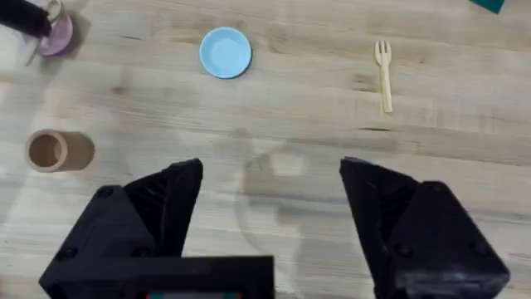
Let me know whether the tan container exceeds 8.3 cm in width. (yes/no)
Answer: no
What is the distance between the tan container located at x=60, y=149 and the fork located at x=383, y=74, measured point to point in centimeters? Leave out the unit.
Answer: 49.9
